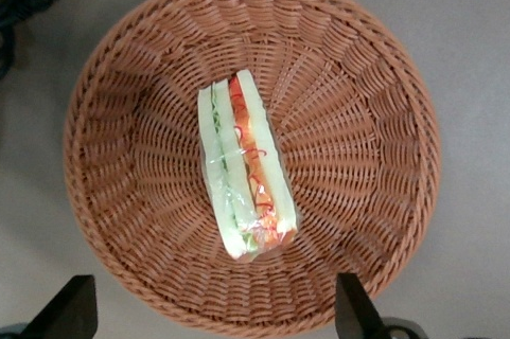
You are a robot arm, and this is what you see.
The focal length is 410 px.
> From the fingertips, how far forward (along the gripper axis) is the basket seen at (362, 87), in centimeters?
19.2 centimeters
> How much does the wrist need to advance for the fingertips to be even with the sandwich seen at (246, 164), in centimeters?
13.9 centimeters
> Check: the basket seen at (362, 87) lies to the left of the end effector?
no
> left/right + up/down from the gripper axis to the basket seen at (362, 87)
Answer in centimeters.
9.0 centimeters right, 6.9 centimeters up
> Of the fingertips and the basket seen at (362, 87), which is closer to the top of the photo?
the basket seen at (362, 87)
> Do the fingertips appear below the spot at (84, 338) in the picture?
no
